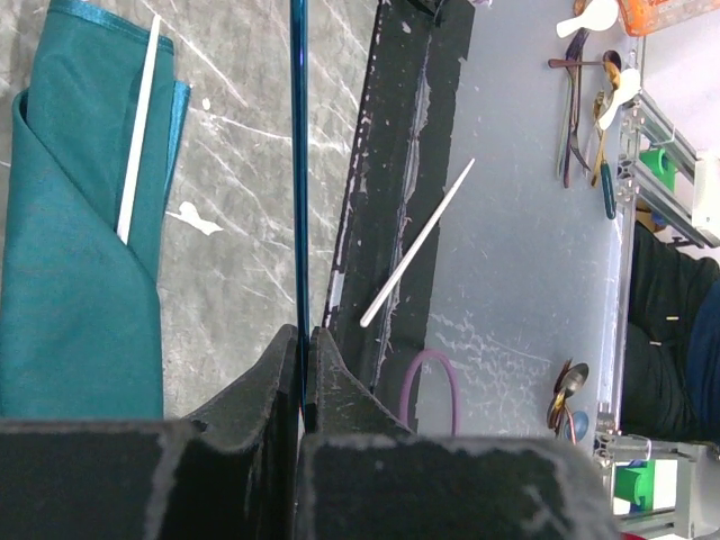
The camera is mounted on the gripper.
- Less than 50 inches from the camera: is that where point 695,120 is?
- no
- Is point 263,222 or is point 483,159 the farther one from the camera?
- That would be point 483,159.
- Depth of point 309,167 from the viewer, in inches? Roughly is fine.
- I'd say 15 inches.
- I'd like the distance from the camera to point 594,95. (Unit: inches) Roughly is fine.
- The camera is 28 inches from point 594,95.
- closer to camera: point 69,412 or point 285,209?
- Point 69,412 is closer to the camera.
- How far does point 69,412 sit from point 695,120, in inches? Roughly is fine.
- Estimated: 82 inches.
